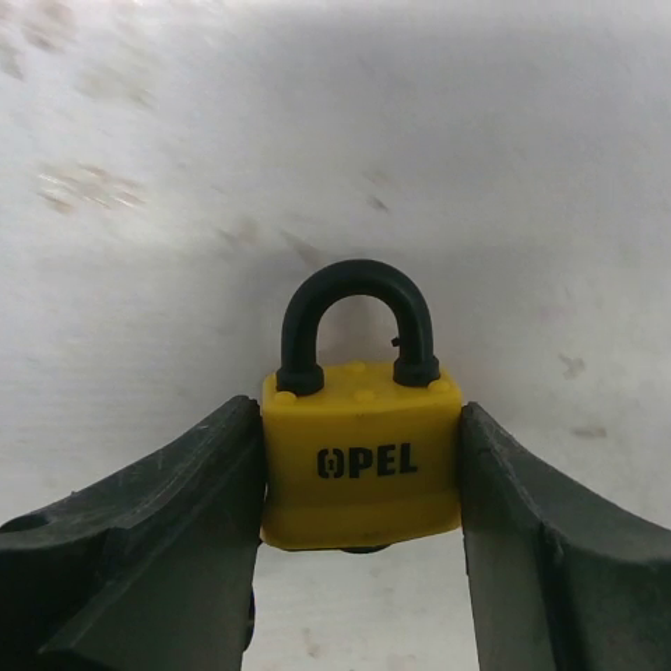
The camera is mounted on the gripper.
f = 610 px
1. Does a band rising from the image's bottom edge touch the padlock before it touches the black shackle?
A) yes
B) no
A
2. If pixel rows were numbered from the bottom of the photo upward, which of the black shackle or the padlock would sit on a higher-numbered row?
A) the padlock
B) the black shackle
B
